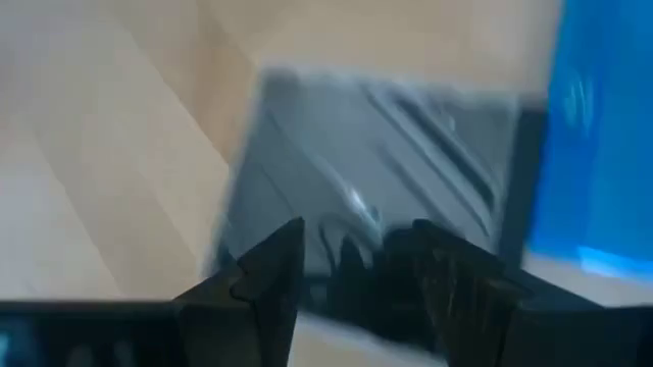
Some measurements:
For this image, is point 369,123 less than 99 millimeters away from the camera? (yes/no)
No
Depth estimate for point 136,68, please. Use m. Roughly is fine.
0.22 meters
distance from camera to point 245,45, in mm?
204 millimeters
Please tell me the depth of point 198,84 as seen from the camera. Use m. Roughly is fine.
0.21 meters
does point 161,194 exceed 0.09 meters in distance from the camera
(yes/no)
Yes
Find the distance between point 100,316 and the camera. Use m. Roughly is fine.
0.03 meters
